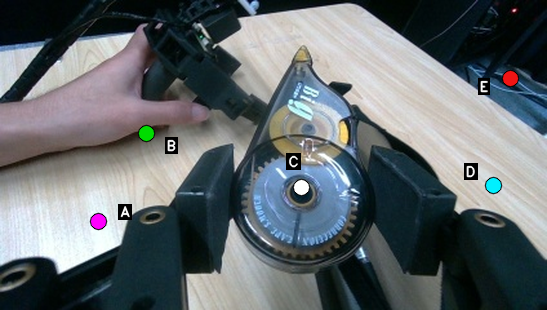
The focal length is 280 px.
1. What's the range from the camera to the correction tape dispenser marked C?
approximately 8.7 centimetres
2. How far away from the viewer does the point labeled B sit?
approximately 28.1 centimetres
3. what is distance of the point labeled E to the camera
approximately 163.8 centimetres
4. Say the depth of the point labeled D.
approximately 30.6 centimetres
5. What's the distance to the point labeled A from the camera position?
approximately 22.0 centimetres
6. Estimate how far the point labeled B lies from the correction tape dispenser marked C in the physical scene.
approximately 23.8 centimetres
